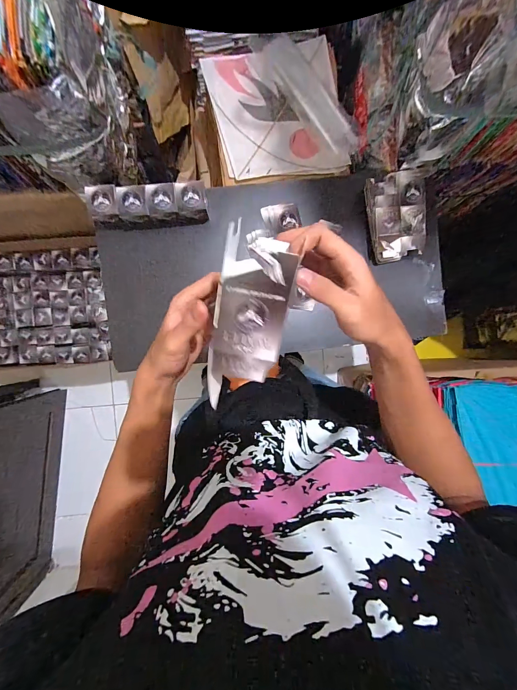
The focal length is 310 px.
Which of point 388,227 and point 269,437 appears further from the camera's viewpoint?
point 388,227

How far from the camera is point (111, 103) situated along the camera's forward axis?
23.23 inches

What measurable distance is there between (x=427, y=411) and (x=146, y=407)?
0.305m

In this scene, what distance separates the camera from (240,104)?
32.20 inches

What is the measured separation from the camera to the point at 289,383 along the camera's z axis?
1.666 ft

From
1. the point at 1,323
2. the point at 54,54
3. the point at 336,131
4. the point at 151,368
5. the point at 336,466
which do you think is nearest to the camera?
the point at 336,466

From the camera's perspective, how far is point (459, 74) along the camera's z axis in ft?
1.715

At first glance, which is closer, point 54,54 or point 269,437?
point 269,437

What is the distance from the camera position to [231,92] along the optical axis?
2.668ft

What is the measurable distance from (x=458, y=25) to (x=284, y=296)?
2.021ft

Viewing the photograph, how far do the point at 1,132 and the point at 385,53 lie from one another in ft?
2.807

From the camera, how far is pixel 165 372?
1.058ft

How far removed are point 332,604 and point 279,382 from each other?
13.95 inches

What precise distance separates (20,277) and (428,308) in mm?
1269

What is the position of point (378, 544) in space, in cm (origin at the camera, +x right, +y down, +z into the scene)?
(7.8, 13.1, 20.1)

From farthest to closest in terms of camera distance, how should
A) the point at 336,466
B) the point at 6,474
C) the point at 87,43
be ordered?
the point at 6,474 → the point at 87,43 → the point at 336,466

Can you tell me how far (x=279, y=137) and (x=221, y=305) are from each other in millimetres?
780

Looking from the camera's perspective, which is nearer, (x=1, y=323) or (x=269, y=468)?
(x=269, y=468)

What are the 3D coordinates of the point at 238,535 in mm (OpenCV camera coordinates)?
(-15, 139, 223)

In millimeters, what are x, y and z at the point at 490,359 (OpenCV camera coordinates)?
(1014, 61, 1338)

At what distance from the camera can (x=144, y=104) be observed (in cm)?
92.3

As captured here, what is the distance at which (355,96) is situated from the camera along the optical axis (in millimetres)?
835

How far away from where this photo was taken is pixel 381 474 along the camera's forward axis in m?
0.279
